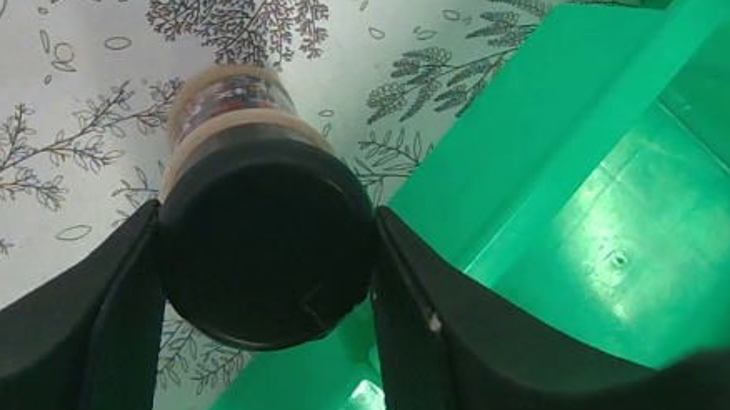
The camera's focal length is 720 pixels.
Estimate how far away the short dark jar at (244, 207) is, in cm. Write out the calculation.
Real size ≈ 3.8 cm
Edge pixels: (159, 198), (374, 222)
Size in pixels = √((374 - 159)² + (222 - 198)²) = 216 px
Distance from the camera = focal length · real size / size in pixels = 720 · 3.8 / 216 = 12.7 cm
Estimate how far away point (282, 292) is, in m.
0.127
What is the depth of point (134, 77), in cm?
22.3
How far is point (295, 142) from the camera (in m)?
0.126
